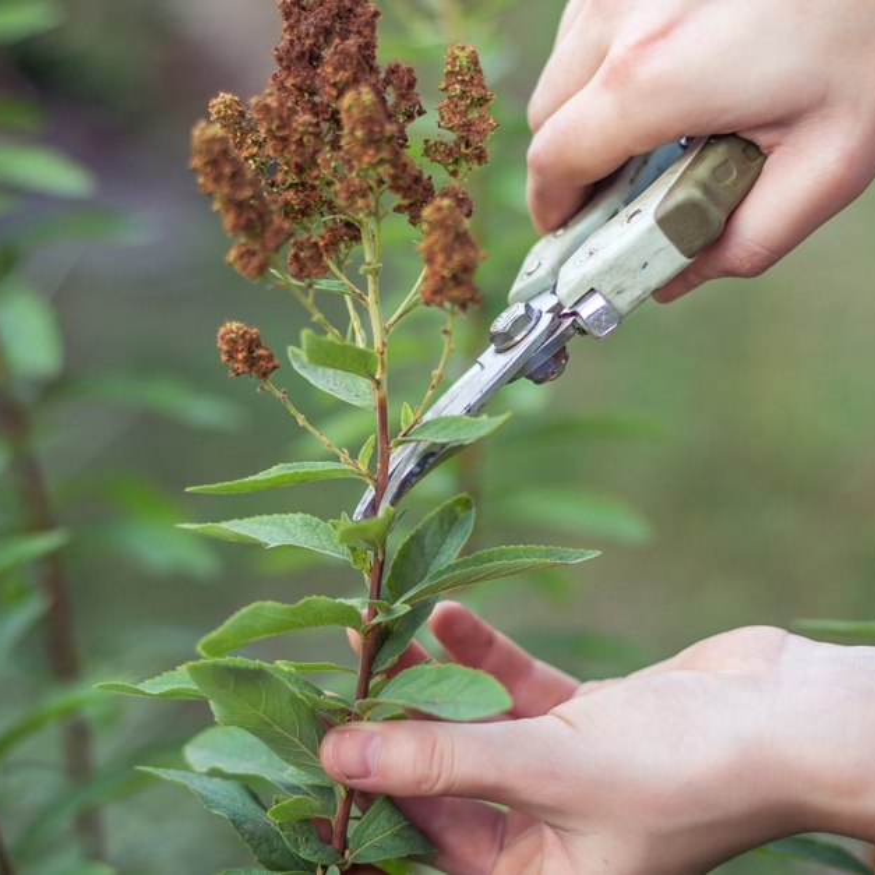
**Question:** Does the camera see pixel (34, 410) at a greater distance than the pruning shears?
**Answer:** Yes.

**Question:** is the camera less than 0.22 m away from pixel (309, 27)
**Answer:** No.

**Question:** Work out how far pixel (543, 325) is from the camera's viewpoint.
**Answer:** 0.361 m.

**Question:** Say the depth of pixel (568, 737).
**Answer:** 0.336 m.

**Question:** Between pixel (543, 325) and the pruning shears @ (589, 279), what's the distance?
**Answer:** 0.019 m.

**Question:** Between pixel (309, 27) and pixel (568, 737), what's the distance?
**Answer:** 0.201 m.

